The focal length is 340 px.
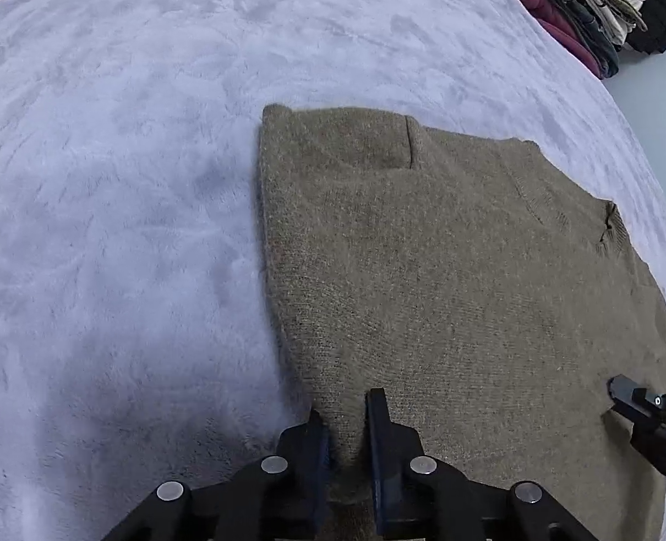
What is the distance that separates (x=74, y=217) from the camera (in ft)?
0.362

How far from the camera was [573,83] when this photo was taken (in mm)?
403

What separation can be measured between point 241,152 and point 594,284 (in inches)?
9.74

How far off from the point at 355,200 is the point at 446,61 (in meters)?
0.188

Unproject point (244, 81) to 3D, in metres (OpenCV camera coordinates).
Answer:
(-0.048, -0.104, 0.160)

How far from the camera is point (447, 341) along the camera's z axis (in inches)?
5.41

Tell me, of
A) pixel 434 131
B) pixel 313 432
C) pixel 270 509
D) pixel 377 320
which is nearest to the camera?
pixel 270 509

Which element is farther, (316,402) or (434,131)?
(434,131)

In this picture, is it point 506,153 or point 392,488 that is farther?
point 506,153

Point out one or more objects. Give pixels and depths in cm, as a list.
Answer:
- pale lilac plush blanket (71, 211): 11.1 cm
- tan knit sweater (446, 266): 15.2 cm

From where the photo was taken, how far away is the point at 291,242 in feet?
0.417

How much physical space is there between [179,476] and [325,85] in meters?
0.204

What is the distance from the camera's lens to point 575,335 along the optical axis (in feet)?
0.556

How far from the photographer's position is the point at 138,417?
0.317 ft

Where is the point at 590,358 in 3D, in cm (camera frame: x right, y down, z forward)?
(16.8, 5.2, 16.9)

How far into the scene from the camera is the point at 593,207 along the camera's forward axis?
0.773 ft

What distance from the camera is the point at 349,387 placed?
108mm

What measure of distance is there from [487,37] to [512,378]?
1.237 feet
